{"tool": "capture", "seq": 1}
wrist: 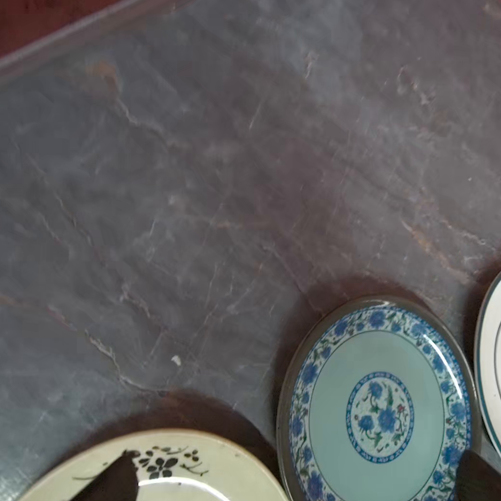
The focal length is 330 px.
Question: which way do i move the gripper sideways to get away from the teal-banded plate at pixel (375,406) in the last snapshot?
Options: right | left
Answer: left

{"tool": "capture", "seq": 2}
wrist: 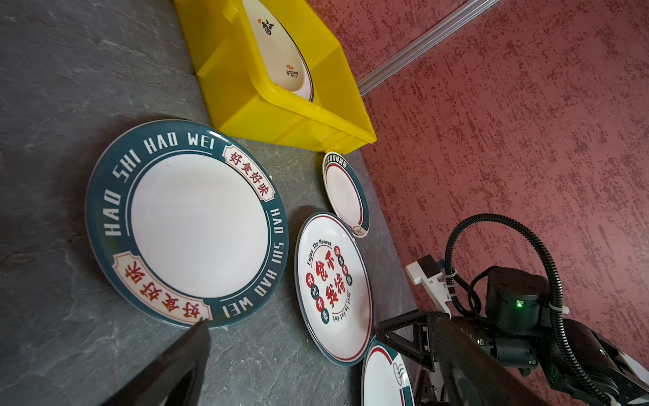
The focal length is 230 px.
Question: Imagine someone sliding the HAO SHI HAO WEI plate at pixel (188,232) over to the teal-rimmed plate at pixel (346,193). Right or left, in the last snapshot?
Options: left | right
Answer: right

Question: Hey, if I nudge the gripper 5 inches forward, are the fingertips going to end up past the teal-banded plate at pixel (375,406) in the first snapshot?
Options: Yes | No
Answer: Yes

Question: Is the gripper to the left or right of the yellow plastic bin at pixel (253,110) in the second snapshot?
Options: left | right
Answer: right

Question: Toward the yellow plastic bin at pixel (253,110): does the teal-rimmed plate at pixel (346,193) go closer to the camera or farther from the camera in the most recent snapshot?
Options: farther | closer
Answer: closer

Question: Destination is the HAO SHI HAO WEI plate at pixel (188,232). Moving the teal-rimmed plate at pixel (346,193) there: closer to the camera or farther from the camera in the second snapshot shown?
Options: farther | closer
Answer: closer

